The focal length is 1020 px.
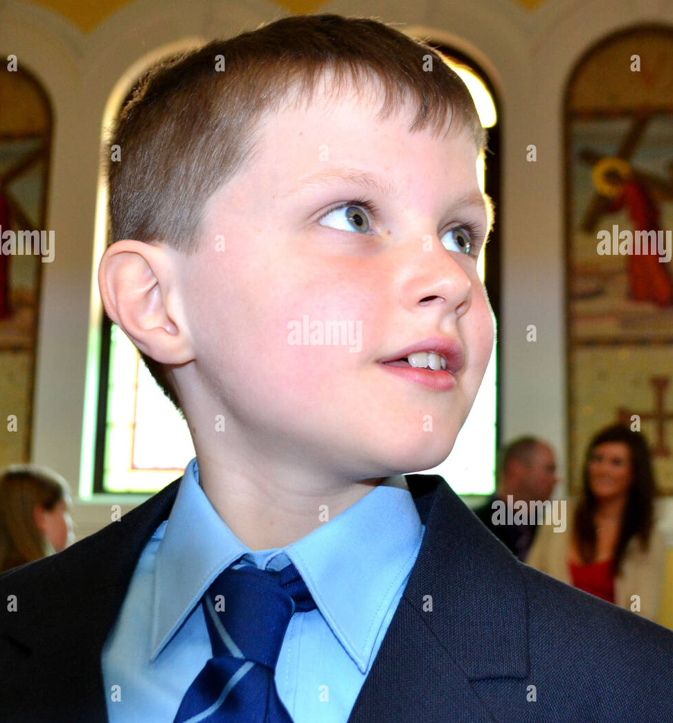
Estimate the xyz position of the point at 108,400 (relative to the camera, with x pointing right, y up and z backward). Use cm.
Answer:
(-172, -30, -771)

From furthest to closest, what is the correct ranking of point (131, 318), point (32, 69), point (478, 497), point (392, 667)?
1. point (32, 69)
2. point (478, 497)
3. point (131, 318)
4. point (392, 667)

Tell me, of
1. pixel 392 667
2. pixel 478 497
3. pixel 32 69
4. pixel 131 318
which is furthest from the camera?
pixel 32 69

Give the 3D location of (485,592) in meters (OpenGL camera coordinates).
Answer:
(0.15, -0.23, -1.04)

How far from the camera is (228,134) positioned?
112 cm

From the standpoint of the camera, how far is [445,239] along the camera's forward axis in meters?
1.08

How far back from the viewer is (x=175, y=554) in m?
1.12

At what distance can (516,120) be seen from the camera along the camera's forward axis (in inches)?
297

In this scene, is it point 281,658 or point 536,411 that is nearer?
point 281,658

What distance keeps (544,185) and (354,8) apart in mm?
1957

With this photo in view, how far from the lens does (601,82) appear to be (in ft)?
25.1

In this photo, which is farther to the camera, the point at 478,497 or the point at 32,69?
the point at 32,69

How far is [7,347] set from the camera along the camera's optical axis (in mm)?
7812

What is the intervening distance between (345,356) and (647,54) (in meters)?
7.48

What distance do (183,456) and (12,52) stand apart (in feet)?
11.6

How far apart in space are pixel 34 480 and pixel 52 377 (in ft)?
10.2

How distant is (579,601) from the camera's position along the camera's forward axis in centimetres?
105

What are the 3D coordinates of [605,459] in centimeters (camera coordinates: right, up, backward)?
(132, -48, -503)

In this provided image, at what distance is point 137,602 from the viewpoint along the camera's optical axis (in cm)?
114

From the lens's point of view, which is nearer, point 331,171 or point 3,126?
point 331,171

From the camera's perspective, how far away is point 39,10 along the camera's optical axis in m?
8.16

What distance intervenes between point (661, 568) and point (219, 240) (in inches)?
174

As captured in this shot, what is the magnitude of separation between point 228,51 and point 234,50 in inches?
0.4
